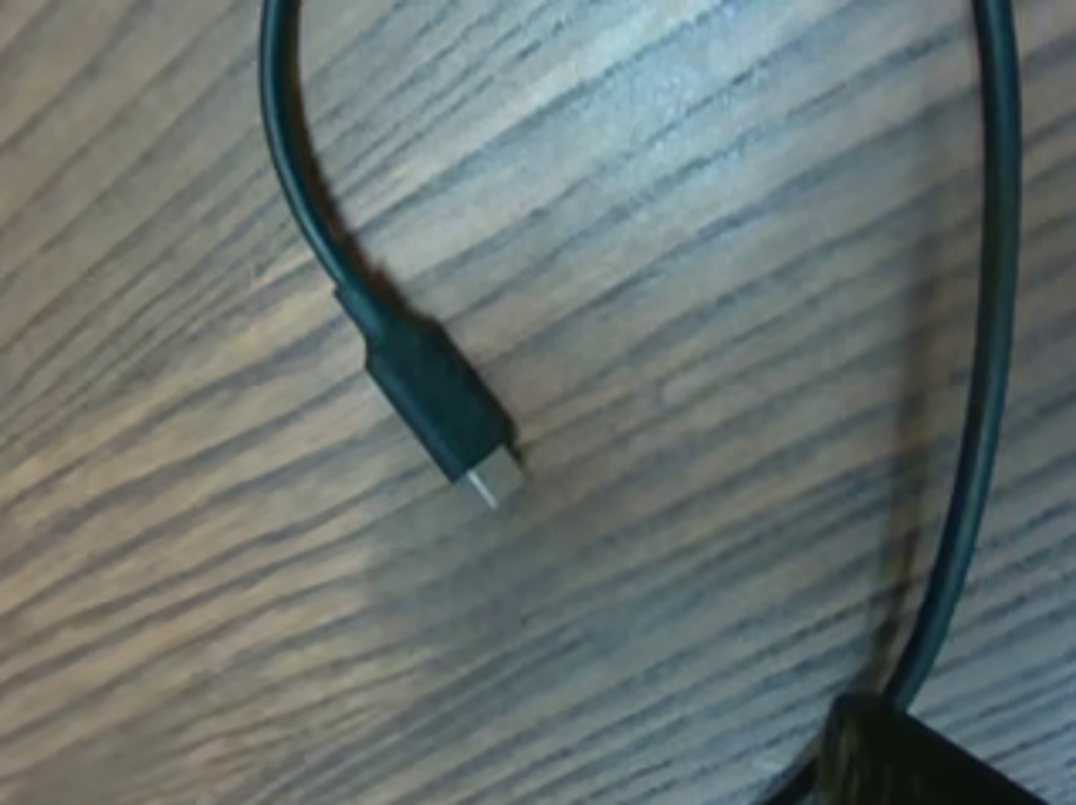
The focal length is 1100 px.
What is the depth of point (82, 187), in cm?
18.9
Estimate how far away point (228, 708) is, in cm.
19.9
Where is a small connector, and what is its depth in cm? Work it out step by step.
Location: (448, 407)
Edges: (379, 318), (513, 493)
Size in pixels = √((513 − 379)² + (493 − 318)²) = 220 px
True size ≈ 3.4 cm
Distance from the camera = focal length × true size / size in pixels = 1100 × 3.4 / 220 = 17.0 cm
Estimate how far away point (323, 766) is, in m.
0.195
